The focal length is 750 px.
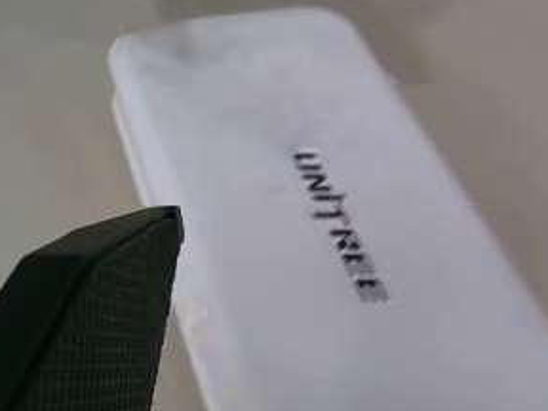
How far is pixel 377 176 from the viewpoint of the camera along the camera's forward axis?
0.749 feet

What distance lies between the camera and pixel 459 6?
1.128 feet

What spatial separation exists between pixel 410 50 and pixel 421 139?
0.085 metres

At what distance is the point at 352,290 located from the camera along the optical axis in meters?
0.198

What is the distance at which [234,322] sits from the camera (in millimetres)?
190

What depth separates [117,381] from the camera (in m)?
0.081

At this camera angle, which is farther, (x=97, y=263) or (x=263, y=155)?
(x=263, y=155)

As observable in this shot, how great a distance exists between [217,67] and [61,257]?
7.23 inches

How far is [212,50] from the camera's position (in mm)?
261

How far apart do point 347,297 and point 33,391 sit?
137mm

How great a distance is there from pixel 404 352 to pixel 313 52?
0.122 m

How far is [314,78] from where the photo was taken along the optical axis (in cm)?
25.6

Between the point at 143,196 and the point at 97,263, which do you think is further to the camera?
the point at 143,196

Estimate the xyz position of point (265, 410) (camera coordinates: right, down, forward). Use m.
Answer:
(-0.001, 0.046, 0.173)

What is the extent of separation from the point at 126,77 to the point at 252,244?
0.265 feet

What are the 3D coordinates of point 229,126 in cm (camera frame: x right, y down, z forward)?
(-1.3, -2.5, 23.8)

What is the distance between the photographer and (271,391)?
0.177 meters

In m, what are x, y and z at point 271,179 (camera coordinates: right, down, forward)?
(0.000, -0.008, 0.224)

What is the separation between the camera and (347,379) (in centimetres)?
18.0

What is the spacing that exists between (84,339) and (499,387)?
132mm
